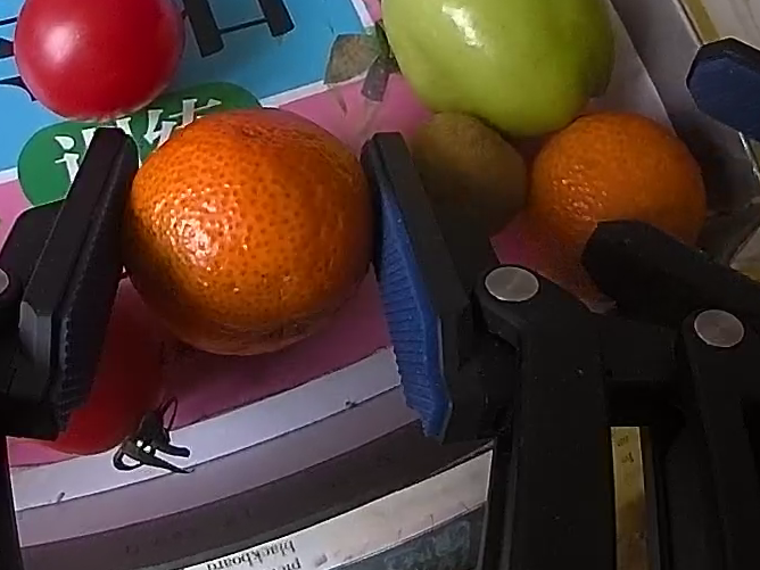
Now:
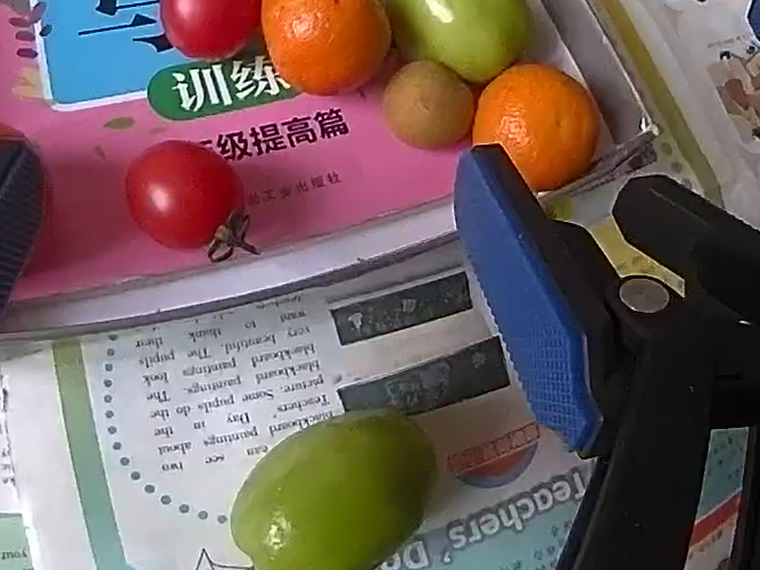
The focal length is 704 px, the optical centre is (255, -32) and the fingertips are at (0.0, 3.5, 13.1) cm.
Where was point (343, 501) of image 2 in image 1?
out of view
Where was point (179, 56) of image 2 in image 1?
[56, 111]
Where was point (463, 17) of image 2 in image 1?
[505, 38]
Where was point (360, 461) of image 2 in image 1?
out of view
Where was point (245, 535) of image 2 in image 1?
out of view
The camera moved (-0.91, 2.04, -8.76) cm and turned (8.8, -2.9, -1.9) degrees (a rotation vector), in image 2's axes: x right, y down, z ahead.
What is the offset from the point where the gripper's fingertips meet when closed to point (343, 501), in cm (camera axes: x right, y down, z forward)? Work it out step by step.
Same point in image 1: out of view, so can't triangulate
Estimated depth ≈ 11.8 cm
Right of the camera ≈ 1.9 cm
Down from the camera ≈ 11.4 cm
From the fingertips = (right, down, depth) - fingertips = (1.9, 11.4, 11.8) - (0.0, 3.5, 13.1) = (1.9, 7.9, -1.3) cm
Between the fingers? no
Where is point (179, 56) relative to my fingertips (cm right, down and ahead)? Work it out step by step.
Same point in image 1: (56, 111)
Lens distortion: small
Corrected for the turn = (56, 111) rotated by (-8.8, 2.9, 1.9) degrees = (80, 219)
Shift in y = 219 - 56 = 163 px
Pixels from centre = 219 - (-32) = 251 px
Depth = (focal length · move down - pixels from centre · move ahead) / shift = (704 · 2.04 - 251 · (-8.76)) / 163 = (1436.16 - (-2198.76)) / 163 = 3634.92 / 163 = 22.3 cm
Right of the camera = (x - centre x) · depth / focal length = (179 - 255) · 22.3 / 704 = -2.4 cm
Down from the camera = (y - centre y) · depth / focal length = (56 - (-32)) · 22.3 / 704 = 2.8 cm
From the fingertips = (right, down, depth) - fingertips = (-2.4, 2.8, 22.3) - (0.0, 3.5, 13.1) = (-2.4, -0.7, 9.2) cm
Between the fingers? no
